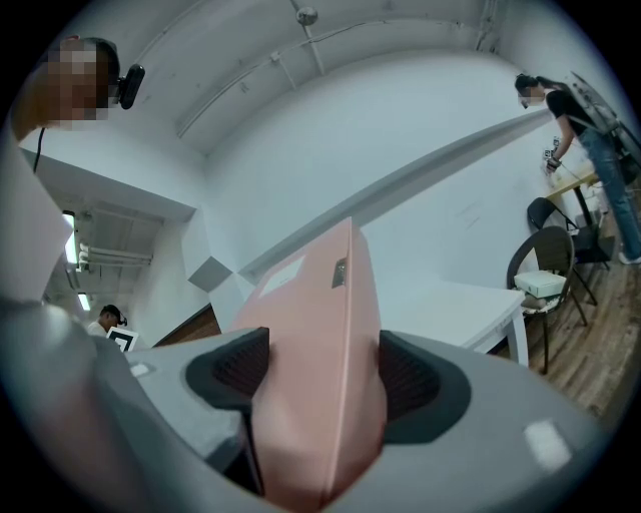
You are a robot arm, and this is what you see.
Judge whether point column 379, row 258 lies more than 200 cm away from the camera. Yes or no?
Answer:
no
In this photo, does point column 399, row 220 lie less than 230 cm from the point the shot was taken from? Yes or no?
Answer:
yes
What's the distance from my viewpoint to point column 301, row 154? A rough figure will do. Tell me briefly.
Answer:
103 cm.
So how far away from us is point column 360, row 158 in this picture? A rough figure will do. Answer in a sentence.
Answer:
Its depth is about 89 cm.
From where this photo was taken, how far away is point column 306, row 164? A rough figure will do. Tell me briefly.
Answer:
100 cm, roughly.
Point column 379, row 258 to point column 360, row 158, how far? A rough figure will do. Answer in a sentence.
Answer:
I'd say 67 cm.
